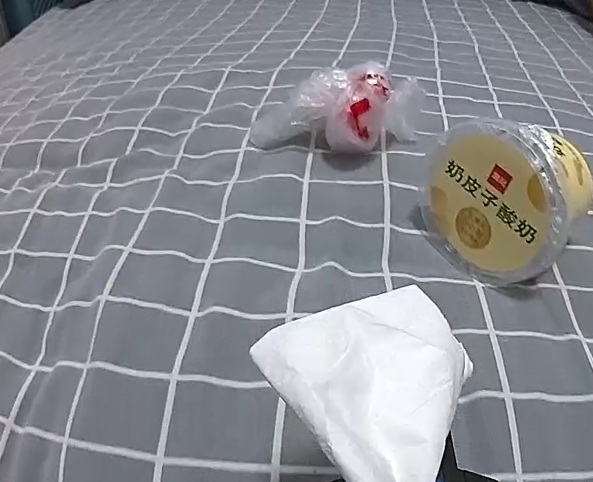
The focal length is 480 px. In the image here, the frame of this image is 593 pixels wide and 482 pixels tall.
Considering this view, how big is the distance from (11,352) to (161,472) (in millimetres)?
125

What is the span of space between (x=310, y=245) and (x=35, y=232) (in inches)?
7.50

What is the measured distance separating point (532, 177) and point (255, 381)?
0.508 ft

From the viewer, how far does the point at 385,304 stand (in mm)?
115

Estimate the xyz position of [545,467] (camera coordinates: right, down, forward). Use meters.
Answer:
(0.098, 0.089, 0.155)

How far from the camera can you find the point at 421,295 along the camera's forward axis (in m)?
0.12

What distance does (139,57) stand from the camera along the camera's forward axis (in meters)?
0.53

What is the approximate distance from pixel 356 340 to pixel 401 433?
0.02m

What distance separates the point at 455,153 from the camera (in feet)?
0.77

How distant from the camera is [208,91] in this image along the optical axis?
419mm

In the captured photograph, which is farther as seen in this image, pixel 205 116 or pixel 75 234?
pixel 205 116

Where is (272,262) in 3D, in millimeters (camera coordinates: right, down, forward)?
(-13, 11, 249)

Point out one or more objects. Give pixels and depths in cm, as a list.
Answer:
- grey checked bed [102,257]: 26.1 cm
- yellow yogurt cup [507,203]: 21.6 cm
- white tissue [380,381]: 10.1 cm

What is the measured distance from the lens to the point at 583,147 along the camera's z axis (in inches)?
13.13

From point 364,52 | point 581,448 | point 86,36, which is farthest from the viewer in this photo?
point 86,36

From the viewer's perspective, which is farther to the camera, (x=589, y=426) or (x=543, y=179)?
(x=543, y=179)

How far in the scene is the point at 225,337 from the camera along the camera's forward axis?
0.695 feet

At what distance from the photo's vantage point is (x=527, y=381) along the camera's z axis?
0.18 metres
